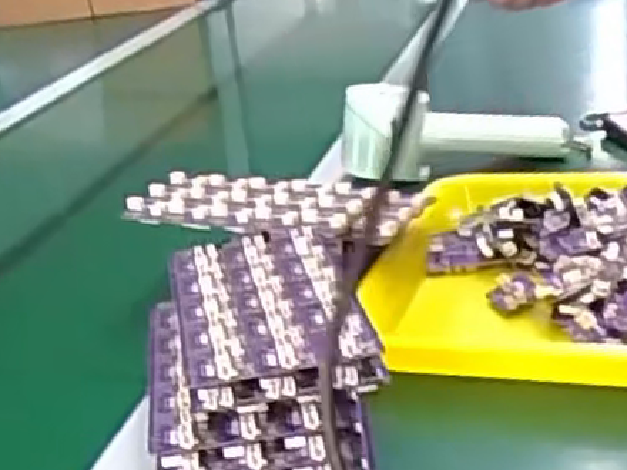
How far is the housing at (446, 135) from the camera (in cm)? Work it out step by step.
Endpoints: (342, 129), (580, 142)
True size ≈ 19.0 cm
Size in the image = sqrt((580 - 342)^2 + (142 - 129)^2) = 238 px
Focal length ≈ 1030 px
Depth = focal length * true size / size in the image = 1030 * 19.0 / 238 = 82.2 cm
